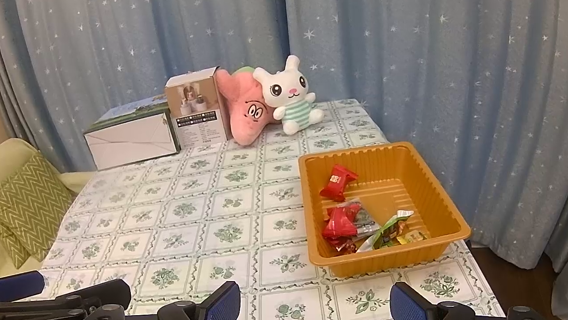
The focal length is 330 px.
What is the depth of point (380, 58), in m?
0.95
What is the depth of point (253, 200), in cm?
62.1
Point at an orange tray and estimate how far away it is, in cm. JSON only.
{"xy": [395, 179], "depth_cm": 62.2}
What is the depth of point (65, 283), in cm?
48.2
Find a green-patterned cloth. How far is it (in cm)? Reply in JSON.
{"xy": [34, 225], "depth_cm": 102.9}
